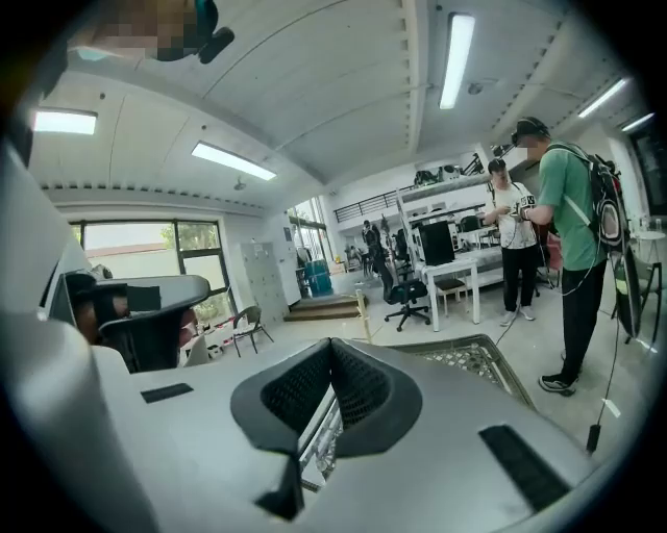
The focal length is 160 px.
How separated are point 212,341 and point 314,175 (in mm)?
3416

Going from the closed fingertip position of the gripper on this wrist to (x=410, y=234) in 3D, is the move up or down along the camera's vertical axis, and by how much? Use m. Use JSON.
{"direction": "up", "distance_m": 0.502}

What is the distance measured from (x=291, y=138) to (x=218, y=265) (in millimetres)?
2757

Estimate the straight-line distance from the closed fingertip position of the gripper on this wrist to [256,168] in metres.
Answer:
2.276

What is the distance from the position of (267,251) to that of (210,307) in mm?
1656

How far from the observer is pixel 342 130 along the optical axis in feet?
6.087

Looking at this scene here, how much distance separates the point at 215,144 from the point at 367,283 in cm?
389.2

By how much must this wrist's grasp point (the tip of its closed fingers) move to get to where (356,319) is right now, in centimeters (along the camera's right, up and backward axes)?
(38.6, -88.1, -244.8)

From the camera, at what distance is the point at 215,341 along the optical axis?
6.722ft

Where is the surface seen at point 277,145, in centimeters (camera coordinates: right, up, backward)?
(-79.4, 166.4, -182.9)

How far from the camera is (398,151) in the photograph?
256.3 cm

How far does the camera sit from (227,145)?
149.7cm

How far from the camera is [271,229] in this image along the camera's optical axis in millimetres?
4113

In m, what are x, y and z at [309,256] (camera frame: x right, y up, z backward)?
(-0.859, 0.244, -5.261)

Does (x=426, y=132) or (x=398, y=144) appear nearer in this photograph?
(x=426, y=132)

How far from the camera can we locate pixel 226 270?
9.719 ft

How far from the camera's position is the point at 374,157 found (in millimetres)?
2717

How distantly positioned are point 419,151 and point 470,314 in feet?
9.672

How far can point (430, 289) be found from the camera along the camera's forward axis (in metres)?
1.575

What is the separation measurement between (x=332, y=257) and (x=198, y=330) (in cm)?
508.7

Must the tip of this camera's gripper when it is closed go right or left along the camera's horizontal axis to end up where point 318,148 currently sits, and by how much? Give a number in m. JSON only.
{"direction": "left", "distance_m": 0.245}

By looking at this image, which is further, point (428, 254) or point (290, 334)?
point (290, 334)

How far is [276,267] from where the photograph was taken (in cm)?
344.8

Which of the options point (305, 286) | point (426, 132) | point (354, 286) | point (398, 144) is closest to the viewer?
point (426, 132)

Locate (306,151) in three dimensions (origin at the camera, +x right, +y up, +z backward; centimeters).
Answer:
(-43.3, 177.3, -215.5)

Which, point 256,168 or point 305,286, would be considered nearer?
point 256,168

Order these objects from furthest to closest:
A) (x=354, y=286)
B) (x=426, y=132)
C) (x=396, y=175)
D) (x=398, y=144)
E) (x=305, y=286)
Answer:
1. (x=396, y=175)
2. (x=305, y=286)
3. (x=354, y=286)
4. (x=398, y=144)
5. (x=426, y=132)
